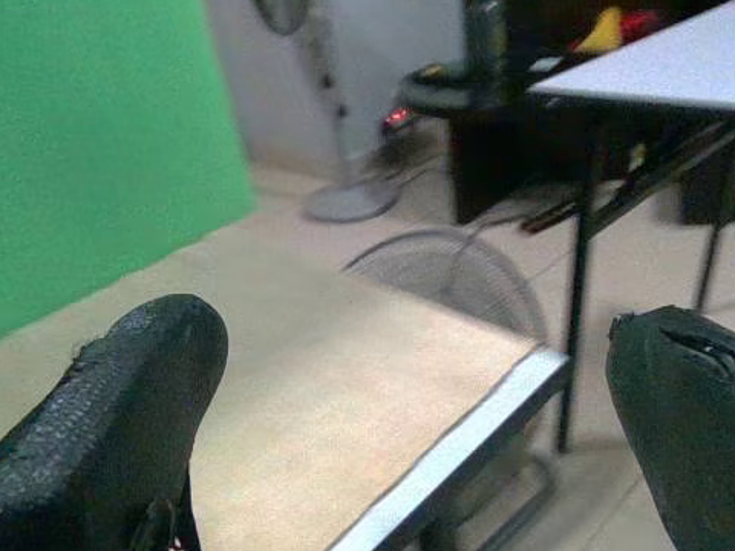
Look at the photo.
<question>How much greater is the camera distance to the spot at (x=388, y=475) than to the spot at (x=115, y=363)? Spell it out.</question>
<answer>twenty-six centimetres</answer>
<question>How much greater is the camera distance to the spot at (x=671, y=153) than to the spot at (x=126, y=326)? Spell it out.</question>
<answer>one hundred centimetres</answer>
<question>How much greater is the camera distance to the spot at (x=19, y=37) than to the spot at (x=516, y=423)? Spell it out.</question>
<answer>ten centimetres</answer>
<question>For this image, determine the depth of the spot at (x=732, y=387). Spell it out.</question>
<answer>seven centimetres</answer>
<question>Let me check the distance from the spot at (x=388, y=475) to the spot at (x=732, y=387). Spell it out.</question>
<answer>twenty-eight centimetres</answer>
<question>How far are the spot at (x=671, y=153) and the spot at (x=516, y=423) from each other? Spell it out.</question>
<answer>eighty-nine centimetres</answer>
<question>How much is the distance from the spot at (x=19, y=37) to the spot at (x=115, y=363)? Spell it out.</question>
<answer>forty-nine centimetres</answer>
